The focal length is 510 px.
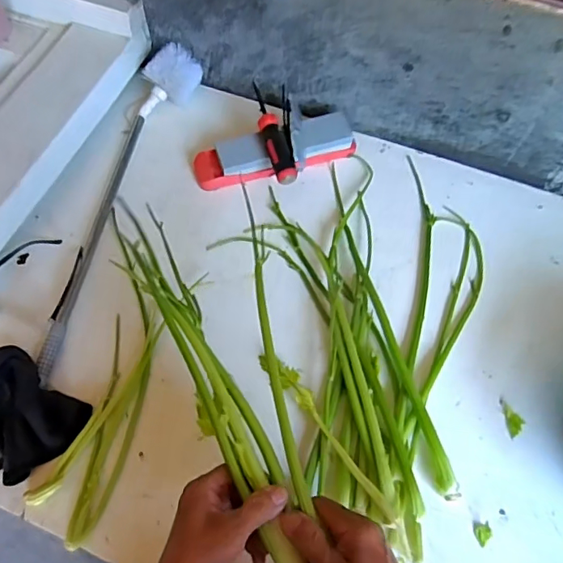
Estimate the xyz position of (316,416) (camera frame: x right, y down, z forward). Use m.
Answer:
(0.040, 0.158, 0.580)

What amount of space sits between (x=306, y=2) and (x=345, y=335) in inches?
17.11

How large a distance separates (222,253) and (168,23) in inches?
15.13

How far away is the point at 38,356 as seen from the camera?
59.8 centimetres

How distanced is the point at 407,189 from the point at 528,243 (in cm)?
18.4

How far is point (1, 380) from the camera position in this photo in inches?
22.16

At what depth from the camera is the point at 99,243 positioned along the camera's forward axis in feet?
2.27

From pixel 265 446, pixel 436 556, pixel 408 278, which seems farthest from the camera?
pixel 408 278

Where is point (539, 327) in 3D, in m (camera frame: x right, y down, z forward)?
(0.333, 0.063, 0.688)

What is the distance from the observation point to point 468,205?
778mm

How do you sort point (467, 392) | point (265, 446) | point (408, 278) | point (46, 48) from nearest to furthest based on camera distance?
point (265, 446), point (467, 392), point (408, 278), point (46, 48)

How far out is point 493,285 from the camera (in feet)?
2.31

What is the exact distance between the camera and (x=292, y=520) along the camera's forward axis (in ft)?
1.31

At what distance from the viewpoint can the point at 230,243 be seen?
72.0 centimetres

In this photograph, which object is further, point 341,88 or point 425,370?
point 341,88

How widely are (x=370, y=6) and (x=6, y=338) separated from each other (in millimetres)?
610

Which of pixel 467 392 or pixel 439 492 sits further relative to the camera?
pixel 467 392

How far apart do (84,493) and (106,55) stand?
0.64m

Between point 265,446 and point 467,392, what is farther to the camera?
point 467,392

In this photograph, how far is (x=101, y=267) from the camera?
2.195 ft

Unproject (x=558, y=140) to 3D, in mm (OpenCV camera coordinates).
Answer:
(365, -183, 731)

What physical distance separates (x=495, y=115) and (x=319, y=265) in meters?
0.31

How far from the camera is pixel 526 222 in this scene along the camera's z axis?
2.530 feet
